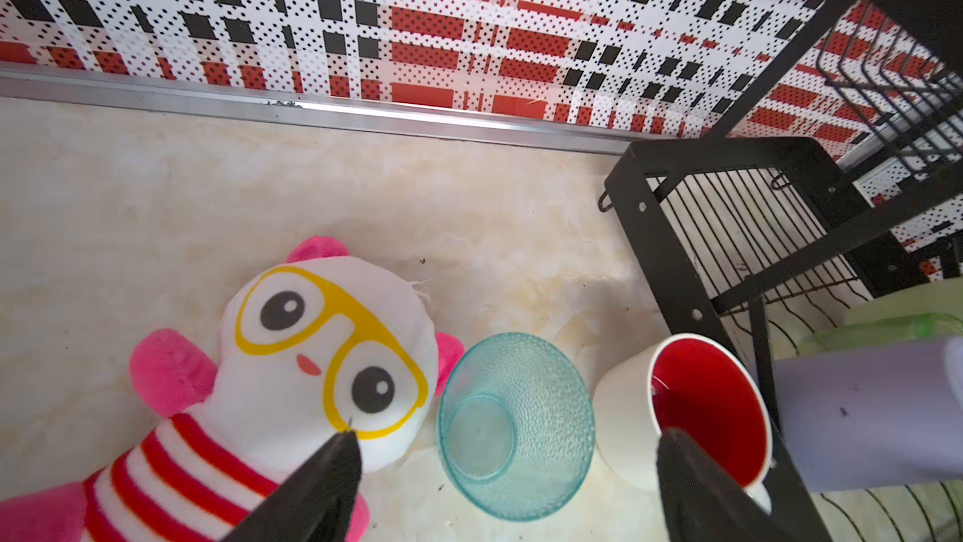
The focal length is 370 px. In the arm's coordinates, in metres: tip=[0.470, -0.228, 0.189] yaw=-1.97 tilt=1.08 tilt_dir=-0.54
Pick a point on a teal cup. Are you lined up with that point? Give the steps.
Teal cup: at (515, 424)
Where the gripper would land if it went straight down: (459, 473)
Gap right in the image ≈ 0.052 m
Gap up in the image ≈ 0.034 m
Image right, in the arm's axes = (cos(yaw), sin(yaw)) = (cos(-1.97), sin(-1.97)) = (-0.389, -0.921)
Image up, in the arm's axes = (-sin(yaw), cos(yaw)) = (0.921, -0.389)
Move = gap right × image right + gap up × image up = 0.052 × (-0.389, -0.921) + 0.034 × (0.921, -0.389) = (0.011, -0.061) m
Goal = tip + move = (0.470, -0.228) + (0.011, -0.061) = (0.481, -0.289) m
Length of the move = √(0.011² + (-0.061)²) = 0.062 m
Lined up (within 0.02 m)? 0.062 ≥ 0.02, so no
